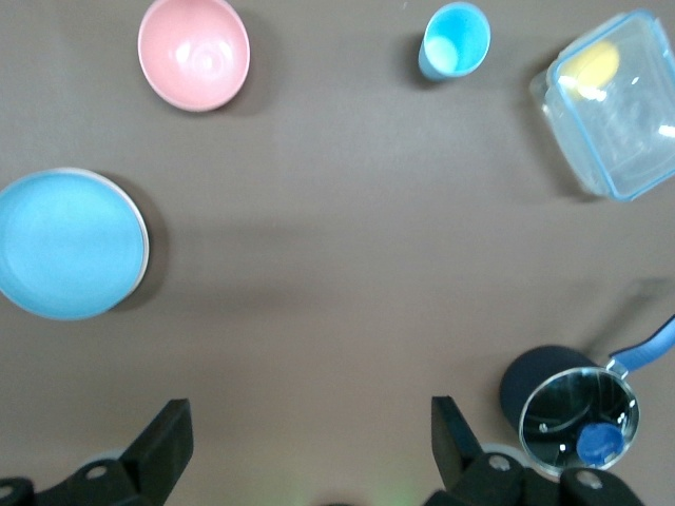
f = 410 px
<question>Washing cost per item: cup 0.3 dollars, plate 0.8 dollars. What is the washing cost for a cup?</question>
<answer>Washing a cup costs 0.3 dollars.</answer>
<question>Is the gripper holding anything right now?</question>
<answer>No, the gripper is not holding anything.</answer>
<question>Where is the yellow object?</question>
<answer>In the clear container</answer>
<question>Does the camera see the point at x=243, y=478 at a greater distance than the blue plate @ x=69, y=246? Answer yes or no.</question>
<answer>yes</answer>
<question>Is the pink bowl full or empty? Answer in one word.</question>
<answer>Empty</answer>
